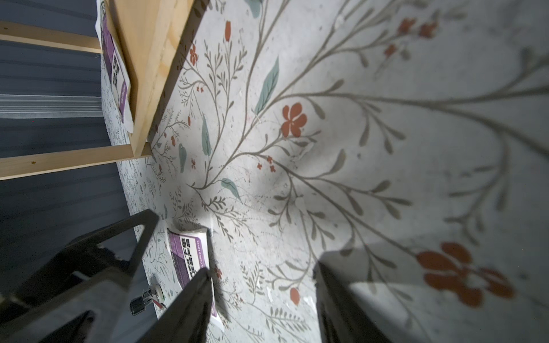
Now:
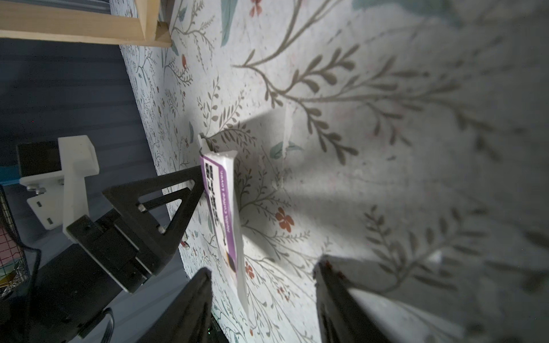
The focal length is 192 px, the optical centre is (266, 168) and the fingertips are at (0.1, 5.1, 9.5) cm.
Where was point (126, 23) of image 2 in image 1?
[122, 148]
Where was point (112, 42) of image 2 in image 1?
[111, 161]
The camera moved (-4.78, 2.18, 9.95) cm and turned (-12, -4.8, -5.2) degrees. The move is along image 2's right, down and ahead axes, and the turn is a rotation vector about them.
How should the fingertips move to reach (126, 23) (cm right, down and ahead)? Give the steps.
In image 1: (122, 148)
Lens distortion: small, but non-square pixels can throw off triangulation
Depth by eye ≈ 17.4 cm
Right of the camera ≈ -12.6 cm
Down from the camera ≈ -12.3 cm
From the fingertips = (right, down, depth) - fingertips = (-12.6, -12.3, 17.4) - (0.1, 5.1, 9.5) = (-12.7, -17.4, 7.9) cm
If I closed now, would that point be between the fingertips? no
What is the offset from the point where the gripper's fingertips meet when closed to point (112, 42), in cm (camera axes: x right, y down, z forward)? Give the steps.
In image 1: (111, 161)
Lens distortion: small, but non-square pixels can throw off triangulation
Depth by eye ≈ 17.2 cm
Right of the camera ≈ -13.7 cm
Down from the camera ≈ -10.5 cm
From the fingertips = (right, down, depth) - fingertips = (-13.7, -10.5, 17.2) - (0.1, 5.1, 9.5) = (-13.8, -15.6, 7.7) cm
If I closed now, would that point be between the fingertips? no
